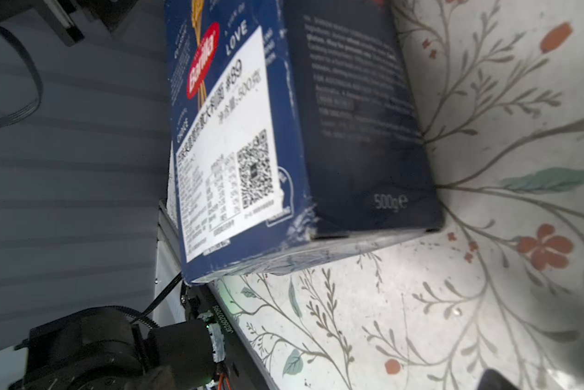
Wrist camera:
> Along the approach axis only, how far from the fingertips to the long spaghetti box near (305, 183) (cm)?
Looks like 2.5cm.
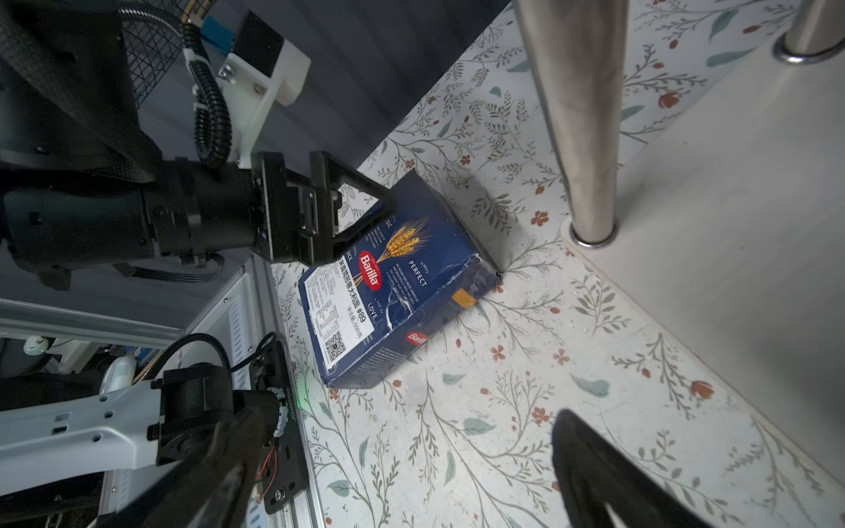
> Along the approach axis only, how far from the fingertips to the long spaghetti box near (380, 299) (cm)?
Looks like 18.2cm.
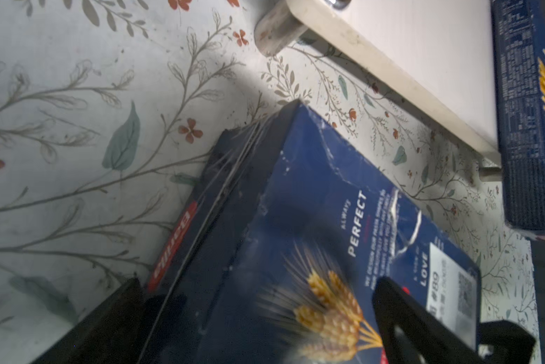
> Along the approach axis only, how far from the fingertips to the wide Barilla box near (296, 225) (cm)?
Looks like 0.7cm.
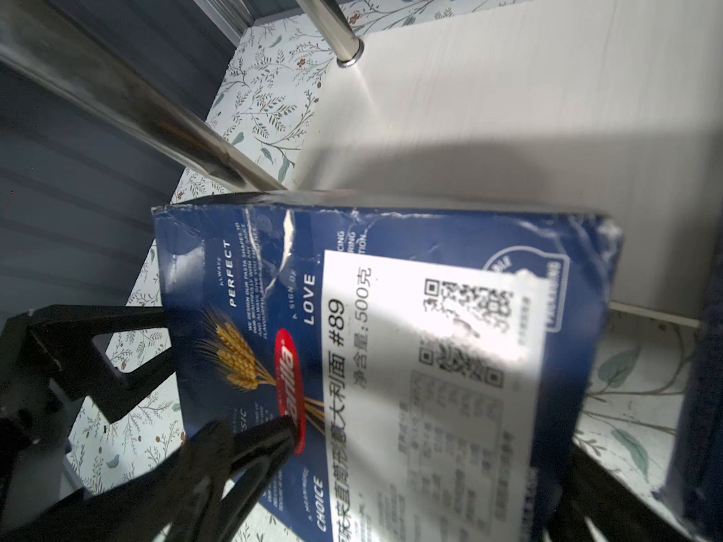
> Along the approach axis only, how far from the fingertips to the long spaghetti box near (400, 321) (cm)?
Looks like 0.5cm.
